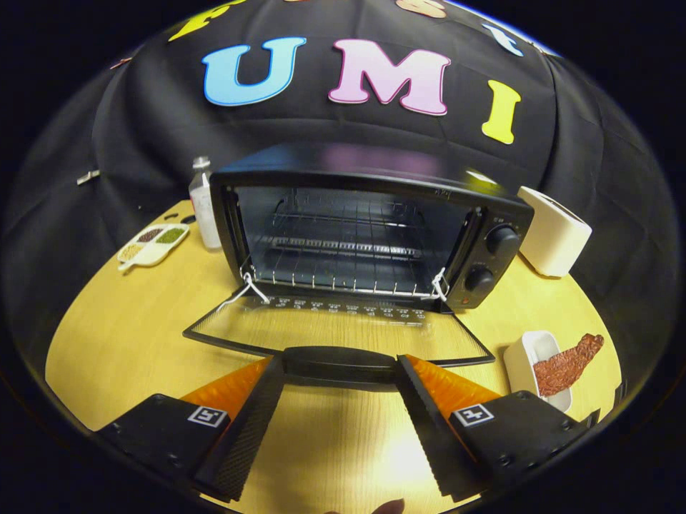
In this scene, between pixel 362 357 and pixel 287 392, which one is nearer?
pixel 362 357

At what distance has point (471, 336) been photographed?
0.25 m

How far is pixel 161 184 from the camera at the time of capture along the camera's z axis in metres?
0.59

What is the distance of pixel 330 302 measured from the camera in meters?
0.30

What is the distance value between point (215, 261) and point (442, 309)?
371mm

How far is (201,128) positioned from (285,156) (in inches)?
22.35

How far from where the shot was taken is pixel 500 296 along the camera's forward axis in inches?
12.51

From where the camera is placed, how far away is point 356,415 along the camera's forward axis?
174mm

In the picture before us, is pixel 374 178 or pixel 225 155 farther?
pixel 225 155

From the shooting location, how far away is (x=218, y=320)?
0.868ft

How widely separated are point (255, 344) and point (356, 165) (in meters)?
0.25

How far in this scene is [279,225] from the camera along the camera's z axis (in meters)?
0.36

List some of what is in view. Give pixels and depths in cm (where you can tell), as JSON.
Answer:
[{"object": "white divided tray", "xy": [153, 243], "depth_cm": 38.0}, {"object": "black toaster oven", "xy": [368, 228]}, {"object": "table", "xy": [118, 343]}, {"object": "white box", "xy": [554, 230]}, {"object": "small white dish", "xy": [522, 360], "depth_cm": 18.2}, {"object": "clear bottle", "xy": [203, 203]}]

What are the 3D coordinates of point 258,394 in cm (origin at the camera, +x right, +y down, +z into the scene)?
(-4.0, 7.4, 8.7)

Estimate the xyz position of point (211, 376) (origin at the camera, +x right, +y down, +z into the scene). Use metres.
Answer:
(-0.148, 0.152, 0.198)

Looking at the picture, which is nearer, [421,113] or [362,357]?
[362,357]

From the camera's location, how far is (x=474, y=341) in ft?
0.81

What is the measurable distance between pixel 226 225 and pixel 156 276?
257mm
